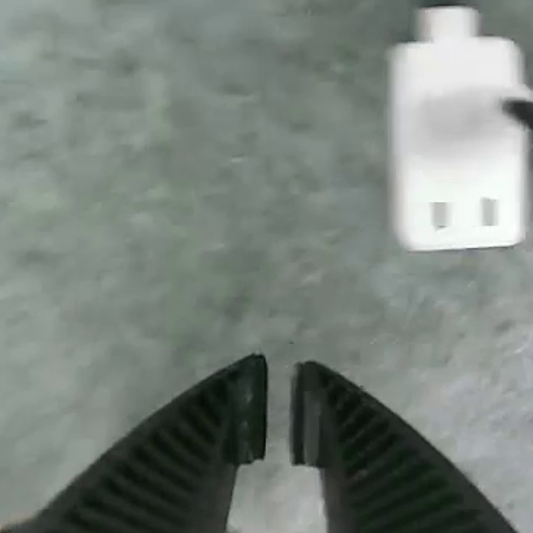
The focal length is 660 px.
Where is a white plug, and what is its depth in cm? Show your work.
Position in the image: (458, 151)
Edge pixels: (459, 8), (459, 248)
Span in pixels = 248 - 8 = 240 px
Actual span: about 5.7 cm
Depth = focal length * actual span / span in pixels = 660 * 5.7 / 240 = 15.7 cm
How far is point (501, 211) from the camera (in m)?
0.163
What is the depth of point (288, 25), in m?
0.166
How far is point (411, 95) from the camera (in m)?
0.156
